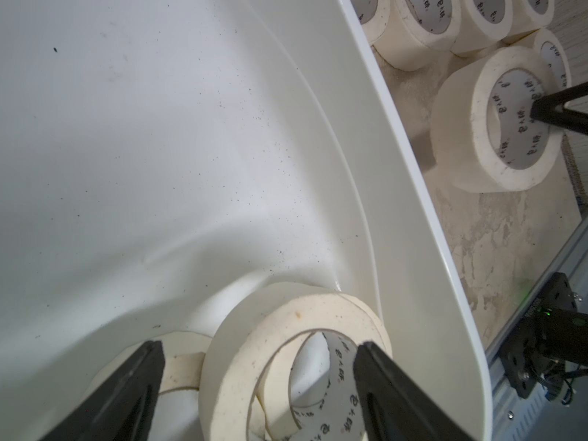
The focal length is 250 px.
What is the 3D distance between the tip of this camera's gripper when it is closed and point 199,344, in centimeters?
9.7

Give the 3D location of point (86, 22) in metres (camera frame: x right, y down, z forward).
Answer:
(-0.136, -0.122, 0.142)

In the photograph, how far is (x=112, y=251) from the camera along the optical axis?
0.484ft

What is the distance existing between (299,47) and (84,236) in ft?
0.60

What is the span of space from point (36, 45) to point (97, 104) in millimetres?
44

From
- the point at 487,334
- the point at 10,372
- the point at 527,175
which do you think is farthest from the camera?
the point at 487,334

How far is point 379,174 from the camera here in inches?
6.89

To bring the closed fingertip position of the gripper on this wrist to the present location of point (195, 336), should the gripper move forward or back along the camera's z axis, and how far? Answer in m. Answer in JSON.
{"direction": "forward", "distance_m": 0.074}

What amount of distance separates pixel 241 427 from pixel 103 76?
0.21 metres

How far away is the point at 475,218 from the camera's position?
357 millimetres

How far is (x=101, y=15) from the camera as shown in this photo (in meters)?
0.15

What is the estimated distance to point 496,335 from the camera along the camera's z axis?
370mm

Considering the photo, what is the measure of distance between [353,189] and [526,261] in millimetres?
377

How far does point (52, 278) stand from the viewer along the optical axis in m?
0.13

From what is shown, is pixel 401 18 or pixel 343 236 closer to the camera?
pixel 343 236

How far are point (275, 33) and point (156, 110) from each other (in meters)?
0.10

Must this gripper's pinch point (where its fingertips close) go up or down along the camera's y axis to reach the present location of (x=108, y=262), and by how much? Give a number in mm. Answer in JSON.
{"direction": "up", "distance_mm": 23}

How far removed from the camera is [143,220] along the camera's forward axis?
15.7cm

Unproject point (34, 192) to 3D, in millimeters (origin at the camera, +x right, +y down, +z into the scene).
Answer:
(-154, -16, 128)

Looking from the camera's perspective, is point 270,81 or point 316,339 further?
point 316,339

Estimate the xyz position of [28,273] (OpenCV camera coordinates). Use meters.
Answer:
(-0.155, 0.029, 0.126)

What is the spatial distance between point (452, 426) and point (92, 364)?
0.18 metres

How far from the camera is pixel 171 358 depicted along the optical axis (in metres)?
0.13

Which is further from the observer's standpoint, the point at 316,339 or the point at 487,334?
the point at 487,334

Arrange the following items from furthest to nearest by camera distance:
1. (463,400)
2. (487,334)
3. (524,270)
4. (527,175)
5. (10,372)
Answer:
(524,270)
(487,334)
(527,175)
(463,400)
(10,372)

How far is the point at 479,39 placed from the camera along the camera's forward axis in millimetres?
326

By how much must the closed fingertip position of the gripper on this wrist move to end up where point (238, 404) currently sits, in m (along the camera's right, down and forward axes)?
(-0.012, 0.027, 0.011)
